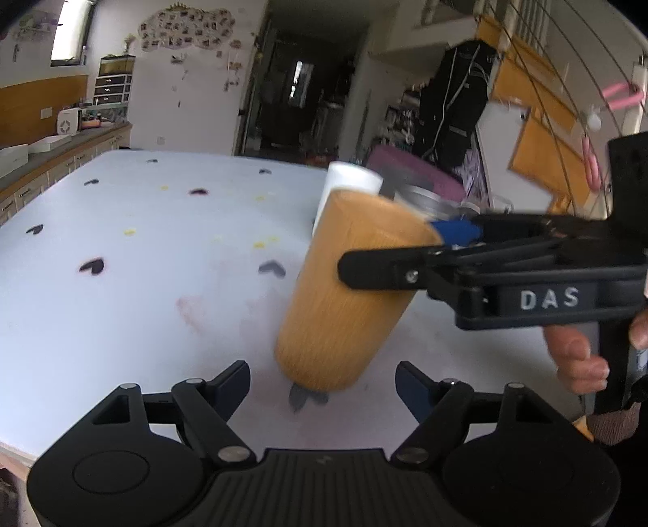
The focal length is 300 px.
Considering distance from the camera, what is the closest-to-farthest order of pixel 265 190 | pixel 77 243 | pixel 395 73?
pixel 77 243 → pixel 265 190 → pixel 395 73

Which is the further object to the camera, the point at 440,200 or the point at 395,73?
the point at 395,73

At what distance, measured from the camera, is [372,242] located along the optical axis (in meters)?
0.125

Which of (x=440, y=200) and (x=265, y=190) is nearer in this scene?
(x=440, y=200)

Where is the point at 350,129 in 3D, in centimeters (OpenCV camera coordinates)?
(24.7, -149.4, 241.2)

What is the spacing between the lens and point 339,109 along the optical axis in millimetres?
2856

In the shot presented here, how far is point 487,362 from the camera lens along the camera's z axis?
0.254 meters

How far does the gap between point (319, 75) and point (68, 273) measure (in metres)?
4.652

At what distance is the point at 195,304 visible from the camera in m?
0.223

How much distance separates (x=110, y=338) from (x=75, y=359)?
0.104ft

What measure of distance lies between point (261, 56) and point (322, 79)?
5.718 ft

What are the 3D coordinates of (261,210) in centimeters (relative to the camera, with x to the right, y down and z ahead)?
(-8.4, -11.6, 39.4)

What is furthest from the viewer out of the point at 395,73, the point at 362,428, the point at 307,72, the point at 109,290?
the point at 307,72

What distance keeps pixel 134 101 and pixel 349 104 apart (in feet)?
6.436

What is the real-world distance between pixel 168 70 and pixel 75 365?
2.783 meters

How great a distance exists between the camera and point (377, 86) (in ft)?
6.916

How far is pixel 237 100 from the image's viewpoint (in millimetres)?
2108

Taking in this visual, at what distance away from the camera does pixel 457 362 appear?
24.4 cm

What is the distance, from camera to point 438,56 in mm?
1239

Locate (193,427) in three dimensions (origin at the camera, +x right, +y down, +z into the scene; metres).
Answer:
(-0.034, 0.034, 0.068)

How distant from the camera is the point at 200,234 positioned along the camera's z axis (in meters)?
0.306

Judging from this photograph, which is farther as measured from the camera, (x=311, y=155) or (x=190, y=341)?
(x=311, y=155)

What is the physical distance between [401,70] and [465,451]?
285.1cm
